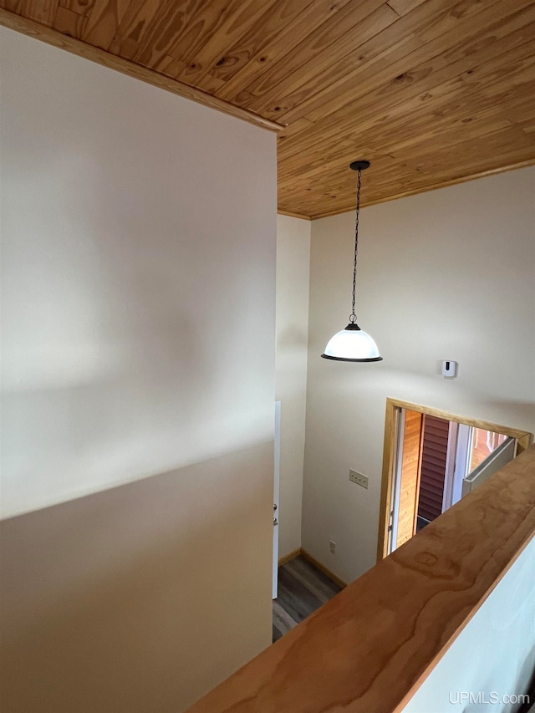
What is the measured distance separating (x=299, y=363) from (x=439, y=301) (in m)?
1.48

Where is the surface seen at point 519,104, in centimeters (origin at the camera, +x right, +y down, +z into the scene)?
(101, -101, 144)

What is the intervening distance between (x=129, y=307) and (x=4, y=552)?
831 millimetres

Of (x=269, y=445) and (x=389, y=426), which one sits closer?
(x=269, y=445)

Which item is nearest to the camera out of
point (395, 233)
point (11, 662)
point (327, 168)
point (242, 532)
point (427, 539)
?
point (427, 539)

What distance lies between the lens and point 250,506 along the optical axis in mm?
1656

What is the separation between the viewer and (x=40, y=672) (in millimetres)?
1163

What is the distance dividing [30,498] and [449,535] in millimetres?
1195

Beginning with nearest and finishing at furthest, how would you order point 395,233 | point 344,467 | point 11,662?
point 11,662
point 395,233
point 344,467

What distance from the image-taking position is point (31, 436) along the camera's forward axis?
1088 mm

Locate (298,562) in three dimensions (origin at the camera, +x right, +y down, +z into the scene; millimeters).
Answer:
(335, 2197, 3824)

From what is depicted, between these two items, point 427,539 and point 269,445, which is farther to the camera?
point 269,445

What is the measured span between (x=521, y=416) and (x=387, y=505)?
1.35 m

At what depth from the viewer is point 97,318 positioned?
46.3 inches

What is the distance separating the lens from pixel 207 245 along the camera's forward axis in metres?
1.41

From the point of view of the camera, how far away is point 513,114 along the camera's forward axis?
4.97 ft

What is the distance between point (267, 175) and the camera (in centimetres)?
156

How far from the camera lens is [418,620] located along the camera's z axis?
0.64m

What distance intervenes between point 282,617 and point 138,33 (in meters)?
4.01

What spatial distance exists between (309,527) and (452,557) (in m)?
3.27

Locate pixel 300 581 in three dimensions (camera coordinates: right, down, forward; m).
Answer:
(0.33, 2.26, 3.60)

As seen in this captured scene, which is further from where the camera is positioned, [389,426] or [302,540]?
[302,540]

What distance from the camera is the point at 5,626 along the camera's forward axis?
1090 millimetres
